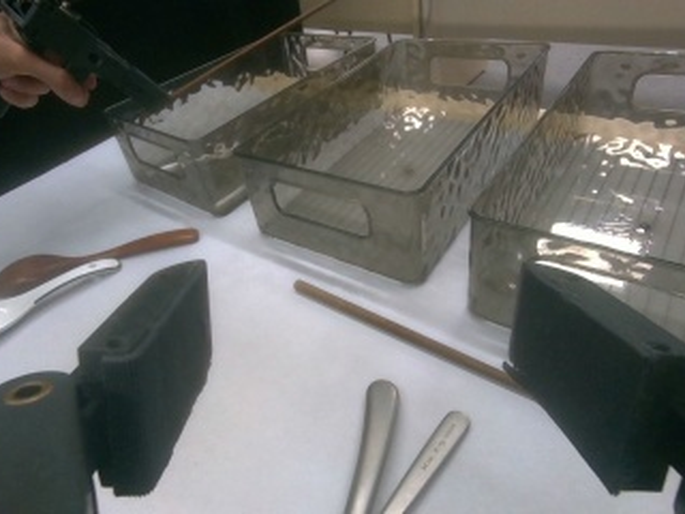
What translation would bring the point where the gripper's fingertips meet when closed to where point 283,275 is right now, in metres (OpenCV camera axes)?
(-0.047, 0.007, 0.233)

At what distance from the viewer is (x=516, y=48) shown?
427 mm

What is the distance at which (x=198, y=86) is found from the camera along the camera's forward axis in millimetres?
517

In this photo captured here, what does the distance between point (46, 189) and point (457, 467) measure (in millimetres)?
506

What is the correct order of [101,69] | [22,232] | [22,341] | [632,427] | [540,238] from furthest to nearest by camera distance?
1. [22,232]
2. [101,69]
3. [22,341]
4. [540,238]
5. [632,427]

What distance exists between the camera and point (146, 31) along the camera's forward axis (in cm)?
63.2

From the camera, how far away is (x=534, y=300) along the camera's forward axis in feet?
0.300

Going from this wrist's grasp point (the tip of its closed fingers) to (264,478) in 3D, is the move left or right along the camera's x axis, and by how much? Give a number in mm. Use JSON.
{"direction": "left", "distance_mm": 42}

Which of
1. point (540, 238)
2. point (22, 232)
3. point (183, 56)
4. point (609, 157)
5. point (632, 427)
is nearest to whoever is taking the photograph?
point (632, 427)

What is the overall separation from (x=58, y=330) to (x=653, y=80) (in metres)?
0.519

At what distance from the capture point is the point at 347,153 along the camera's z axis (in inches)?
18.33

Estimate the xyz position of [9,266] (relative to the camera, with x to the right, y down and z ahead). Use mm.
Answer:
(-285, 8, 382)

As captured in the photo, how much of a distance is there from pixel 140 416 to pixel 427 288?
26.6 cm

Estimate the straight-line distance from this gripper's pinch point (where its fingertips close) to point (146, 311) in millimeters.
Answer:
52

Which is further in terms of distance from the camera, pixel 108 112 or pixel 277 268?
pixel 108 112

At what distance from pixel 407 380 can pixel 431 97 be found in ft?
1.137

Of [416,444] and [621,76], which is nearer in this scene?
[416,444]

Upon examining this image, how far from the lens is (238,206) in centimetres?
42.3

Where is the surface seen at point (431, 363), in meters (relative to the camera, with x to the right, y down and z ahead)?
(0.051, 0.061, 0.271)

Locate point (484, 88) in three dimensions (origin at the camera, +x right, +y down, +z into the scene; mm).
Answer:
(142, -168, 472)

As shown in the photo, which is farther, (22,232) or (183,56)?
(183,56)

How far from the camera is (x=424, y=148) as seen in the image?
0.455 m

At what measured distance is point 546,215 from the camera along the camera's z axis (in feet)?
1.164

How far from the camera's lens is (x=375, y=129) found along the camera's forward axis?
0.498 metres

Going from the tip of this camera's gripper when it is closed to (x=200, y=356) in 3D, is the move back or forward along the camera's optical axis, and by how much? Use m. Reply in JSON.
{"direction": "back", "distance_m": 0.023}

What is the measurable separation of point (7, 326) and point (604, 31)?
1.126m

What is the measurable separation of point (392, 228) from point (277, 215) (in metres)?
0.104
